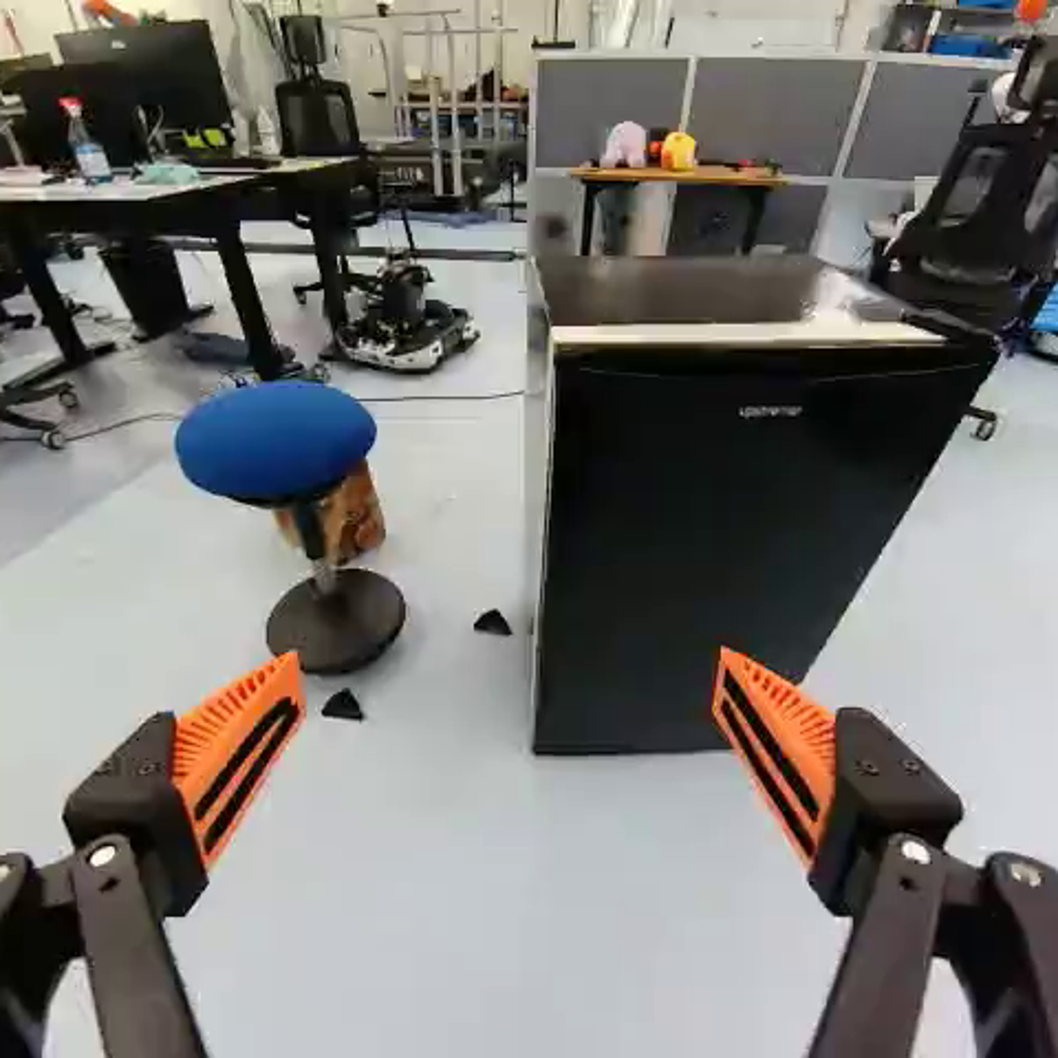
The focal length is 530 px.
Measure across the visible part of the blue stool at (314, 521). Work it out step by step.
Physical size ≈ 58.3 cm
Edge pixels: (250, 389), (380, 654)
Size in the image = √((380 - 250)² + (654 - 389)²) = 295 px
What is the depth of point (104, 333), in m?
2.88
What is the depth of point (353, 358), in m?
2.47
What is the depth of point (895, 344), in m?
0.54
